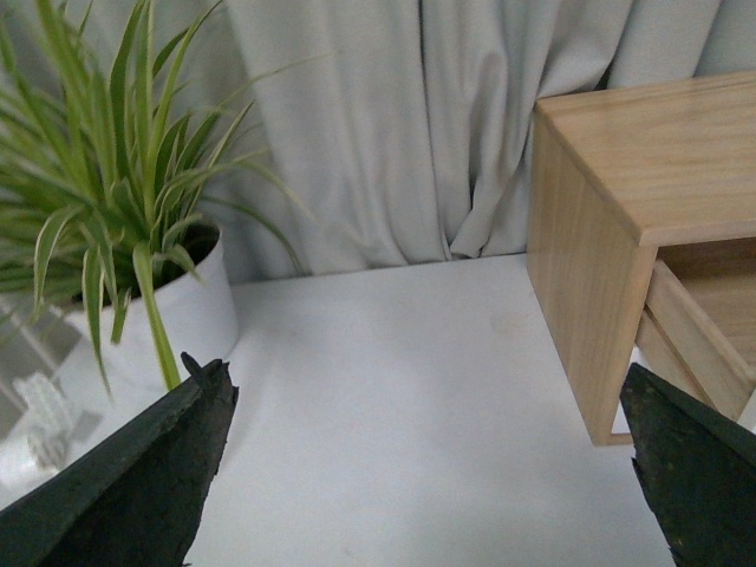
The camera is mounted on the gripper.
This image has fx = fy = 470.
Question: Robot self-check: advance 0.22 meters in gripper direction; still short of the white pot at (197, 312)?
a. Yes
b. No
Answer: a.

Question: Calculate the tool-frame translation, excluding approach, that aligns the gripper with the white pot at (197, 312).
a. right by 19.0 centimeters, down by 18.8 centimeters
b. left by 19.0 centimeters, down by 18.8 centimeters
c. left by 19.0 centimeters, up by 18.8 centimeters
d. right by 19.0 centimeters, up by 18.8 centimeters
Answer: b.

